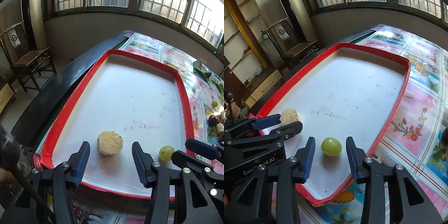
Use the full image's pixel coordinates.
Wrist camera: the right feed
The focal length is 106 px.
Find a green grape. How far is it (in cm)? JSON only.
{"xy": [331, 147], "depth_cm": 12.1}
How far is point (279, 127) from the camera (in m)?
0.118
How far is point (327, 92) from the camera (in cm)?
19.5
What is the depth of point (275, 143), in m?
0.085
